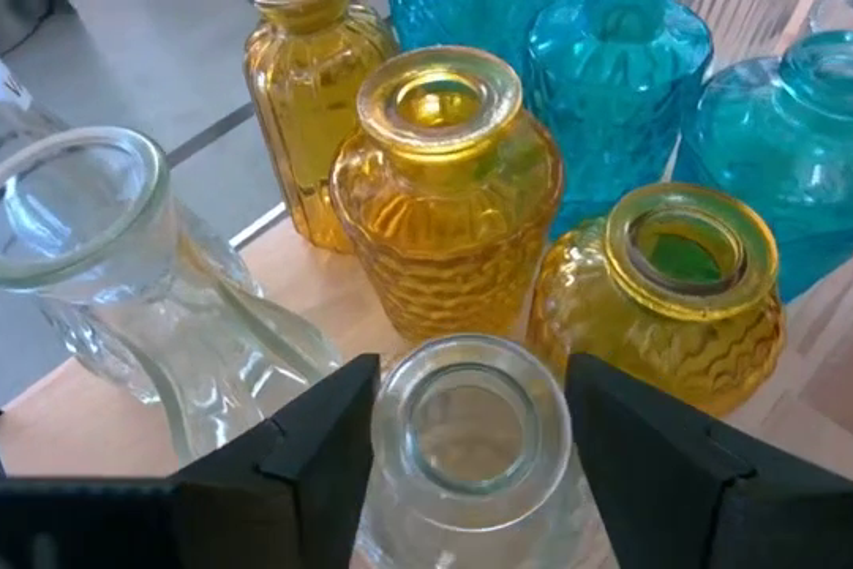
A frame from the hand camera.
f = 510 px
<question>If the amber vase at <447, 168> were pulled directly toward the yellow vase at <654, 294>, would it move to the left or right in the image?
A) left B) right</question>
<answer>B) right</answer>
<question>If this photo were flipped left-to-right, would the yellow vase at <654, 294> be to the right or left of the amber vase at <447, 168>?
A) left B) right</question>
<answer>A) left</answer>
